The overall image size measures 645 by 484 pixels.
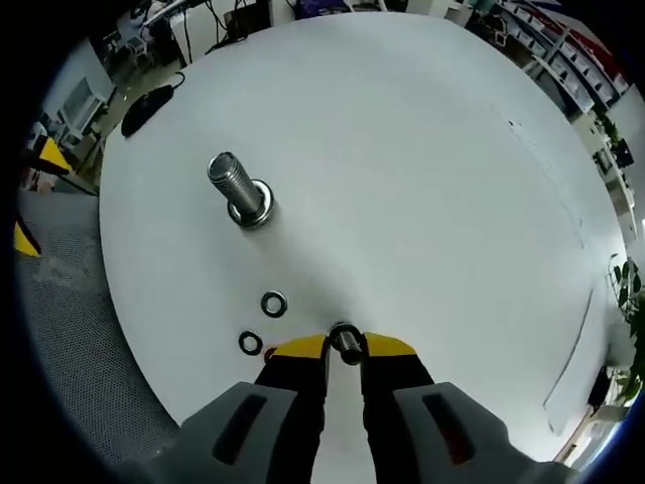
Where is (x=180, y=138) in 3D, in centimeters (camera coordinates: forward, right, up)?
(18.0, -18.4, 12.1)

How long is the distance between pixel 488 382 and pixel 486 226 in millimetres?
153

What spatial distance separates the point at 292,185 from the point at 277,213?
0.088 feet

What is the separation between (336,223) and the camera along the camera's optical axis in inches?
6.31

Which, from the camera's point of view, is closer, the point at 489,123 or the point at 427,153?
the point at 427,153

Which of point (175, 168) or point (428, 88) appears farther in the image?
point (428, 88)

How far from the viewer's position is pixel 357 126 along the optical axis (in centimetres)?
18.6

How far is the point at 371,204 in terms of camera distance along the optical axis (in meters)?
0.165

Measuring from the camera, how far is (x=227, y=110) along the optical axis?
0.622 feet

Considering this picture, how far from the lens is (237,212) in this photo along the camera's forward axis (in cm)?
14.4

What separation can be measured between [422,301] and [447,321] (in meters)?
0.029

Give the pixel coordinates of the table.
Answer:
(423, 182)

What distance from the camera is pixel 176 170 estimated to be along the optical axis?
0.552 ft

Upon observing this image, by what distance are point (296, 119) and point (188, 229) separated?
0.146 m

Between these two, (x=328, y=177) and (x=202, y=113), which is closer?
(x=328, y=177)

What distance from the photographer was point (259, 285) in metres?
0.146

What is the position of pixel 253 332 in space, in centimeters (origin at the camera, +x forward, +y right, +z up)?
(13.7, -6.1, -6.6)

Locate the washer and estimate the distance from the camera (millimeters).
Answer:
(343, 328), 132 millimeters

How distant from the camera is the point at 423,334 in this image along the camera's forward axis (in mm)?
142
